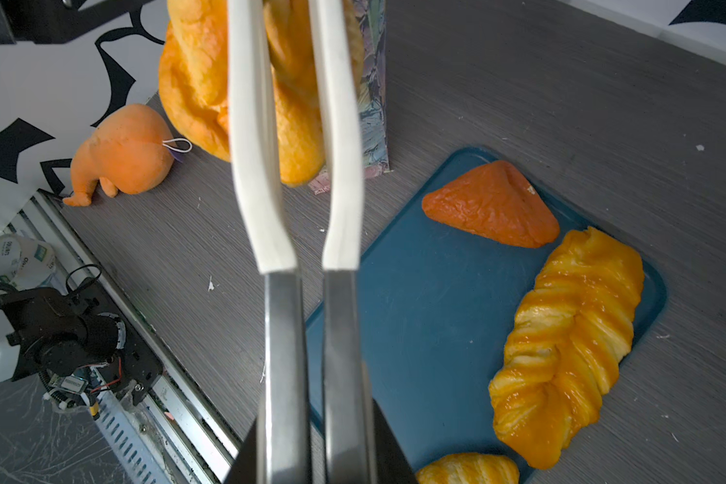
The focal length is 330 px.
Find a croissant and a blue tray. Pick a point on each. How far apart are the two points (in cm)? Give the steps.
Croissant: at (570, 341), depth ≈ 33.2 cm
Blue tray: at (444, 284), depth ≈ 39.5 cm
Gap in the image plane ≈ 11.4 cm
Depth gap = 39.5 − 33.2 = 6.3 cm
Total distance = √(gap in the image plane² + depth gap²) = √(11.4² + 6.3²) = 13.0 cm
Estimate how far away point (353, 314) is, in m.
0.066
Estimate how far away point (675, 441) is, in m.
0.318
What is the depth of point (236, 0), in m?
0.075
